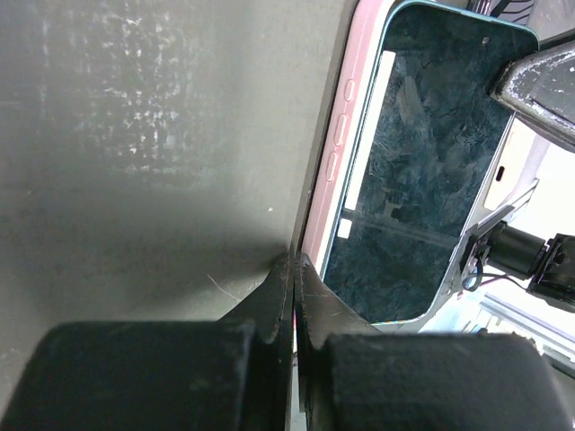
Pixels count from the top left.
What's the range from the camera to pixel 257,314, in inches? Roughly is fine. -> 3 in.
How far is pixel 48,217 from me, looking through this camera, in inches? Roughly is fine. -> 3 in.
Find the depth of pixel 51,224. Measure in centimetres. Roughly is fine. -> 8 cm.
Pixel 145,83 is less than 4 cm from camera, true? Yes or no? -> No.
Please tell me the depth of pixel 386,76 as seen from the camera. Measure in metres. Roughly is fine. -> 0.13 m.
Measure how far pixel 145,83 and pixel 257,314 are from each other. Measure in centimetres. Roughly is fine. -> 6 cm.
